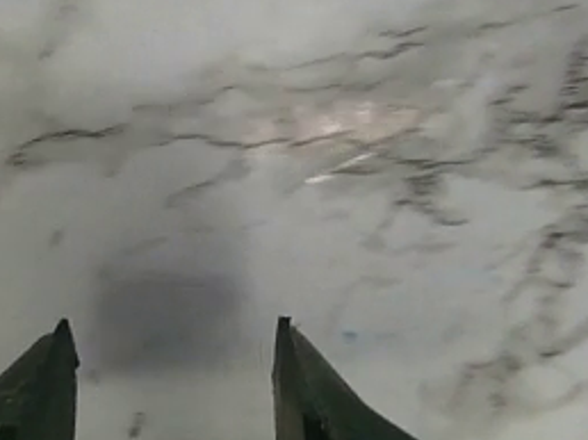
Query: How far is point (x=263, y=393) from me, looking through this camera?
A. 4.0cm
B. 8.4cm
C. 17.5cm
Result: C. 17.5cm
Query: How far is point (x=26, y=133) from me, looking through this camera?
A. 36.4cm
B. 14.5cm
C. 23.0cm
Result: B. 14.5cm
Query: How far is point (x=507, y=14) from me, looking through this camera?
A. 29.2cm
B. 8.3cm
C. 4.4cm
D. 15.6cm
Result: D. 15.6cm
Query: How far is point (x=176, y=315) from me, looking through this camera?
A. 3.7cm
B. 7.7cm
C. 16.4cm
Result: C. 16.4cm
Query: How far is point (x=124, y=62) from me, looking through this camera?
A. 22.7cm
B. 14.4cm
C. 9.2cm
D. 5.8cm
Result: B. 14.4cm
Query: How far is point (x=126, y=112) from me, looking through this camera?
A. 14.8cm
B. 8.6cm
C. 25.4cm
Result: A. 14.8cm
